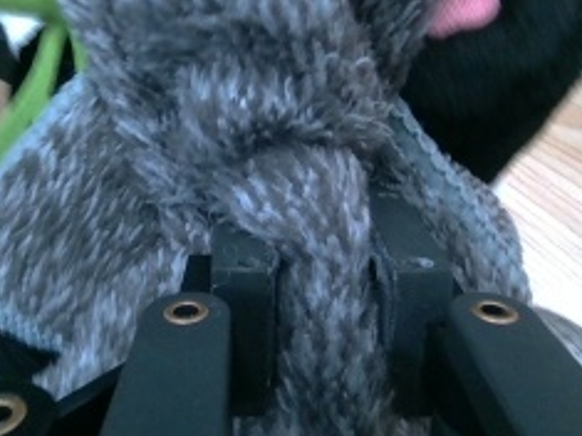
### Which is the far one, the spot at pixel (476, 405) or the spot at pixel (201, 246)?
The spot at pixel (201, 246)

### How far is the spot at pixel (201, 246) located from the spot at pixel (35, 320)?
Roughly 0.03 meters

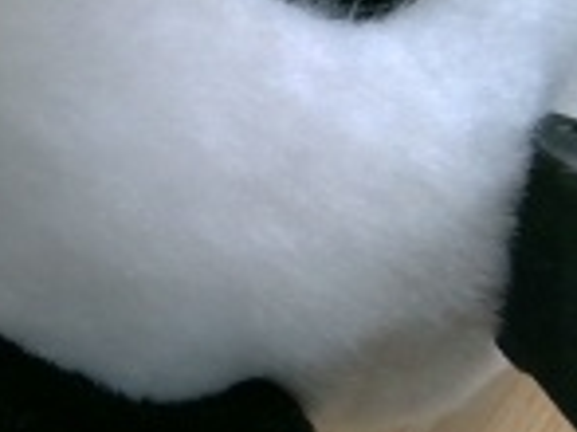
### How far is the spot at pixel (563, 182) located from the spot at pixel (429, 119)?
Roughly 0.01 meters

